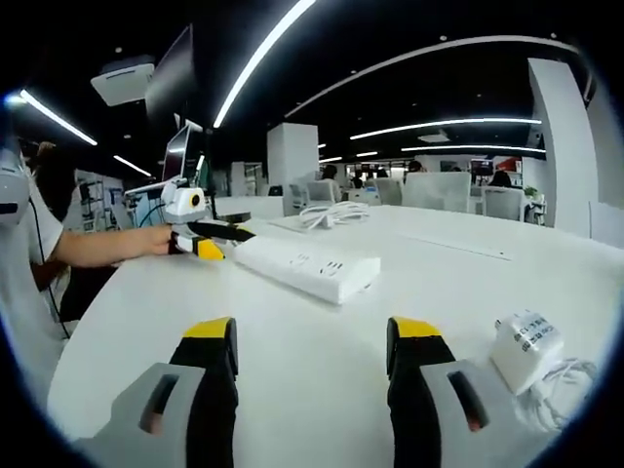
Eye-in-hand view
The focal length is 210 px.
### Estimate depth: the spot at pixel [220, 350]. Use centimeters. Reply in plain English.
7.4 cm, roughly.

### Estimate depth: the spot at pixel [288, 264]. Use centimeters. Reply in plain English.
23.8 cm, roughly.

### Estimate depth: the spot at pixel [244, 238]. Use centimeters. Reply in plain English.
36.0 cm, roughly.

